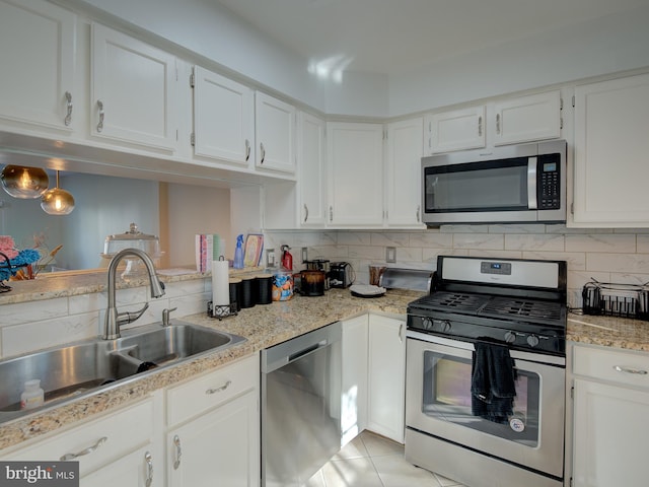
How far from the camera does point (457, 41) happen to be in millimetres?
2041

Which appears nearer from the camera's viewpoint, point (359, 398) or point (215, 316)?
point (215, 316)

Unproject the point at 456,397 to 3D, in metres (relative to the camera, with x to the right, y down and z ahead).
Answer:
(0.73, 0.84, 1.90)

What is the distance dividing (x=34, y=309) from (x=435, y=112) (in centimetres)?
241

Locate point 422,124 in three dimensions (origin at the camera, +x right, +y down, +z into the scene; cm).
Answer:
(67, -81, 237)

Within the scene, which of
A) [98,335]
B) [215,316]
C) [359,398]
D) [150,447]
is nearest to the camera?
[150,447]

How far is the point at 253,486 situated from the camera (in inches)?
59.9

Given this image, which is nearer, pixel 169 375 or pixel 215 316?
pixel 169 375

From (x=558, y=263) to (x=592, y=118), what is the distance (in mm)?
845

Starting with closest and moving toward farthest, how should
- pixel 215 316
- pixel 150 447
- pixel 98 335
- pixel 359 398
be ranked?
pixel 150 447 < pixel 98 335 < pixel 215 316 < pixel 359 398

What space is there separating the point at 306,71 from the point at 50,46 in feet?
4.67

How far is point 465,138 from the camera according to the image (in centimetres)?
221

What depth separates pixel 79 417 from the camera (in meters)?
0.97

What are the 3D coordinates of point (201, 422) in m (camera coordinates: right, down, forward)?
(-0.46, 0.67, 1.30)

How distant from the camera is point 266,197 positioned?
243 centimetres

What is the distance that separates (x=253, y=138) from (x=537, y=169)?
5.21 feet

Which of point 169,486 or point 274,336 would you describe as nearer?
point 169,486

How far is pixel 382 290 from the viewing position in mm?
2422

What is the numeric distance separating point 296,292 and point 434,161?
1.30 meters

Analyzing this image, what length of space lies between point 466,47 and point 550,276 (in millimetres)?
1504

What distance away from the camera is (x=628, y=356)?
154 centimetres

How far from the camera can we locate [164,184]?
8.77ft

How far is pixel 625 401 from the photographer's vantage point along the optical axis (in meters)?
1.55
